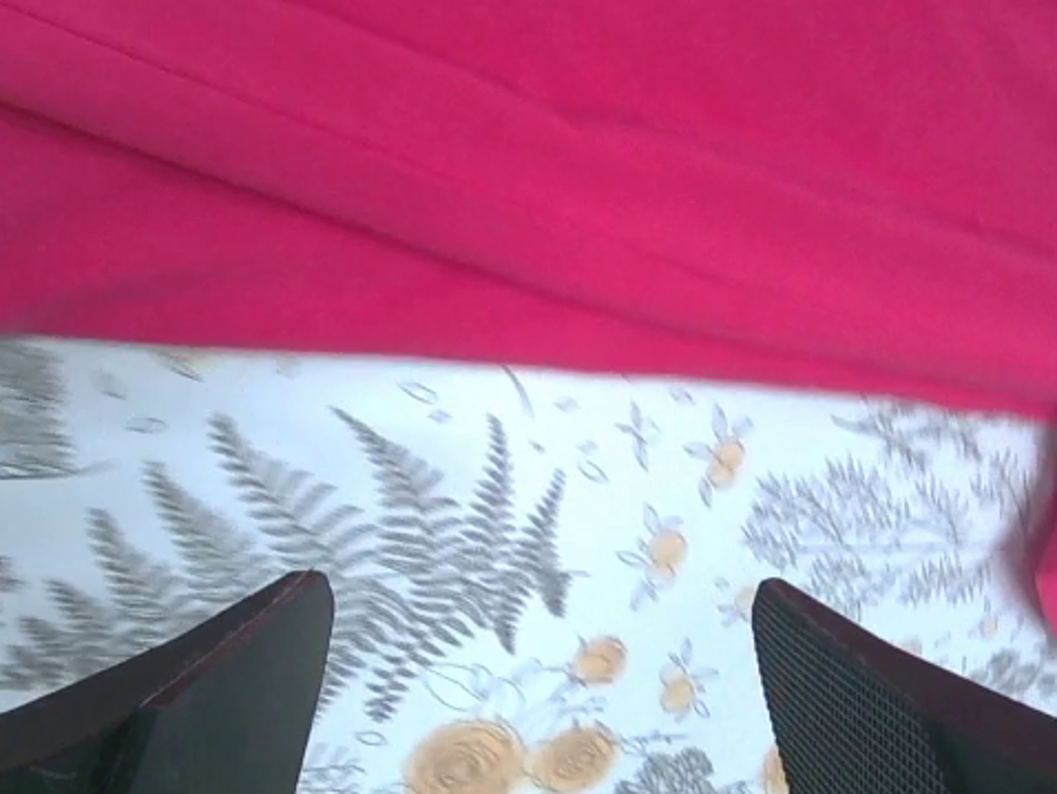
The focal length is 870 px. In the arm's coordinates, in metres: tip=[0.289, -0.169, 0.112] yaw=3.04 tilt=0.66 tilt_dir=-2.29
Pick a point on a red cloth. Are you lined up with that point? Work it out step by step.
Red cloth: at (945, 175)
Going straight down, the gripper lands at: (391, 438)
Offset right in the picture ≈ 0.173 m
Offset up in the picture ≈ 0.066 m
Picture right, in the arm's axes = (cos(yaw), sin(yaw)) = (cos(3.04), sin(3.04)) = (-0.995, 0.101)
Picture up, in the arm's axes = (-sin(yaw), cos(yaw)) = (-0.101, -0.995)
Move = offset right · picture right + offset up · picture up = 0.173 · (-0.995, 0.101) + 0.066 · (-0.101, -0.995) = (-0.179, -0.048) m
Target = tip + move = (0.289, -0.169) + (-0.179, -0.048) = (0.110, -0.217) m
Distance to move = √((-0.179)² + (-0.048)²) = 0.185 m
Lined up (within 0.02 m)? 0.185 ≥ 0.02, so no
